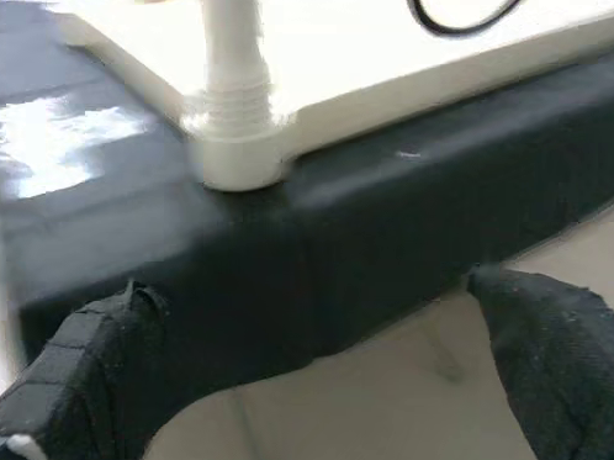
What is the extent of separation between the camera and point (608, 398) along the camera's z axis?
66 mm

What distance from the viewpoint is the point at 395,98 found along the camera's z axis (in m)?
0.332

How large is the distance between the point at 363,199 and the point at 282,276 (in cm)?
6.1

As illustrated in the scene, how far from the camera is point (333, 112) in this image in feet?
0.987

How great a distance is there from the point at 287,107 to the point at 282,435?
2.133 feet

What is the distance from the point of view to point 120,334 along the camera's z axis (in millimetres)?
79

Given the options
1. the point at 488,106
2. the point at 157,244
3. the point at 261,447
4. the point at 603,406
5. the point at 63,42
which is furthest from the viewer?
the point at 261,447

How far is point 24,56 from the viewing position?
1.509ft

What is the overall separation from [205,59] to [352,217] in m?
0.108

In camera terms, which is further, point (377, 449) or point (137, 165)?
point (377, 449)

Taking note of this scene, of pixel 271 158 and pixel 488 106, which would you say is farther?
pixel 488 106

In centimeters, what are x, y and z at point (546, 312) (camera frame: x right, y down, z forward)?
(3.8, 1.3, 8.1)

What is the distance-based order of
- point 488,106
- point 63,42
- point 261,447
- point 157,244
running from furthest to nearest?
point 261,447 > point 63,42 > point 488,106 > point 157,244

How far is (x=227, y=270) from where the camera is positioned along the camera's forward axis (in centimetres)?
22.6

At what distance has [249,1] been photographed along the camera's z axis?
0.232 meters

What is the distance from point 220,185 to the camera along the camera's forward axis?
26.2 centimetres

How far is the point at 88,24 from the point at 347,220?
1.170 feet

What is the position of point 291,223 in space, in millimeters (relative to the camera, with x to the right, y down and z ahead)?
(-8, -3, 247)

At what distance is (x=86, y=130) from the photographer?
33.2cm

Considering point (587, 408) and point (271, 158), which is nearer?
point (587, 408)

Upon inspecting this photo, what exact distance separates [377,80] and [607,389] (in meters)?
0.280

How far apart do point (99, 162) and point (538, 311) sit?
27.1 cm

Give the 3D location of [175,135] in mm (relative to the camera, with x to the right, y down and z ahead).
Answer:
(-85, -61, 323)
